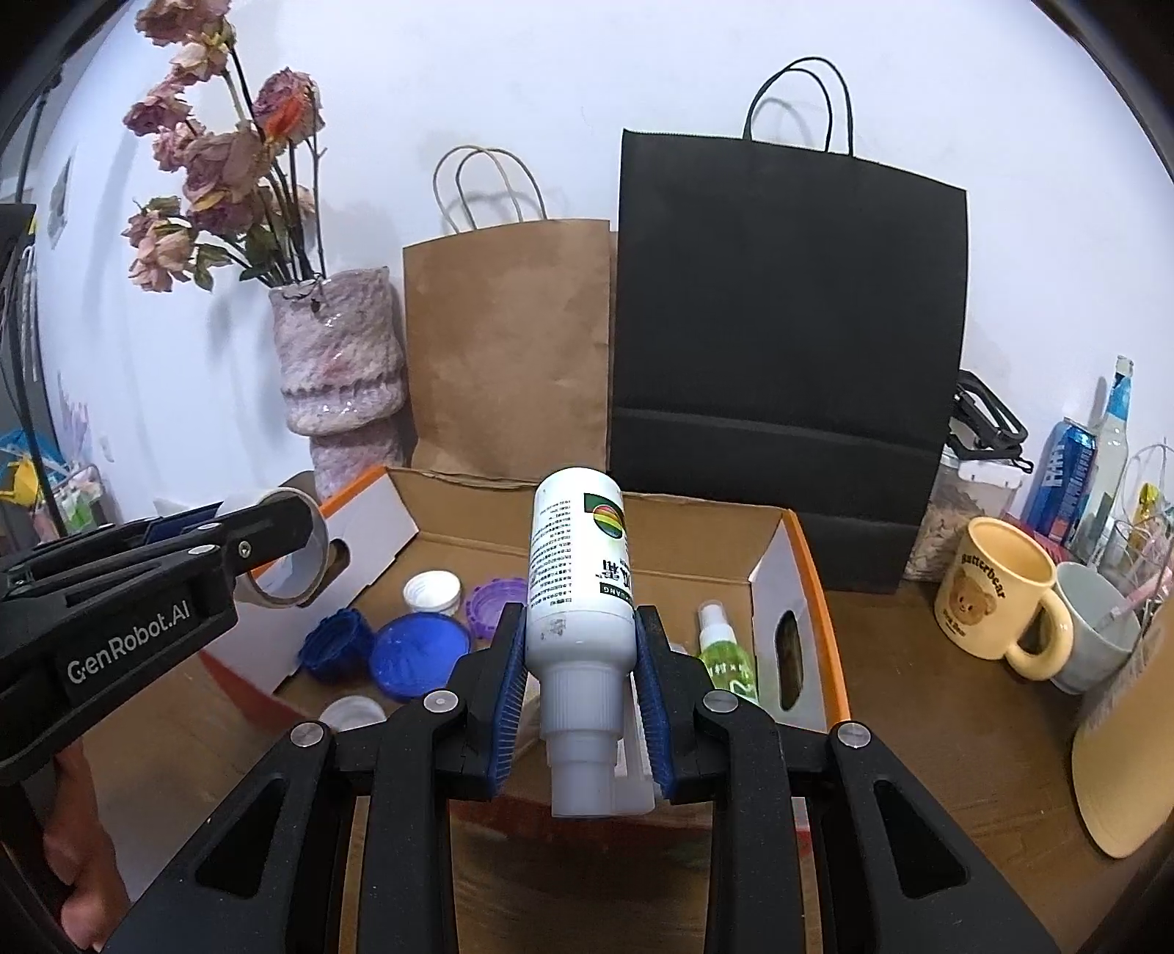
please estimate depth for the green spray bottle at column 724, row 652
Reply in plain English.
Around 23 cm.

How far do you reckon the white bottle at column 579, row 580 is from the green spray bottle at column 724, row 652? Reply in plain English.
Just about 16 cm.

is the white bottle at column 579, row 580 thinner than 1 cm across
Yes or no?
No

Of the box and the white bottle at column 579, row 580, which is a longer way from the camera? Reply in plain English.
The farther one is the box.

